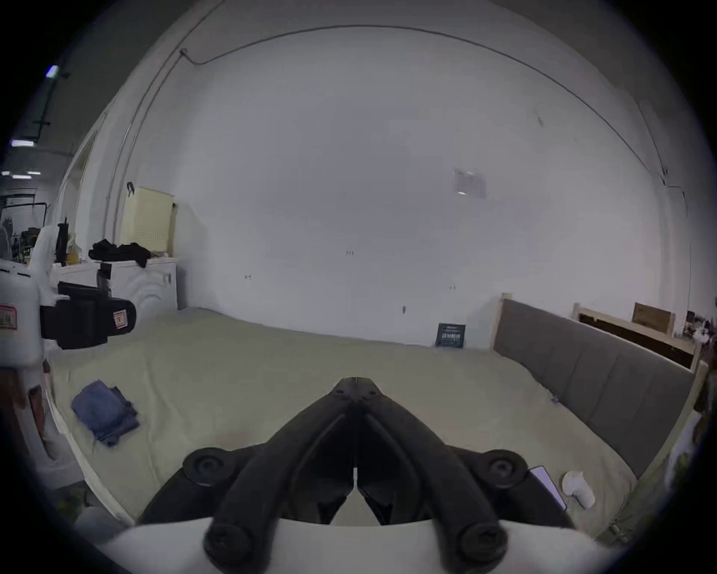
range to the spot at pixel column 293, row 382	65.0 centimeters
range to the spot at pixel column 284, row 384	62.8 centimeters
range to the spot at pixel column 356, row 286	119.2 centimeters
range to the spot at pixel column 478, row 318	116.0 centimeters
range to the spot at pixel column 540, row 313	71.5 centimeters
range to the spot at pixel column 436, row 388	68.0 centimeters
